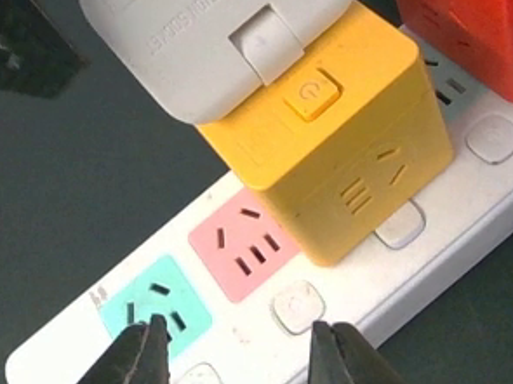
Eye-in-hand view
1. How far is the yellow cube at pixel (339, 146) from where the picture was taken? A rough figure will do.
Depth: 7 inches.
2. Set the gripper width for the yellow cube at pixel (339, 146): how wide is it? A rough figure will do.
Roughly 2 inches.
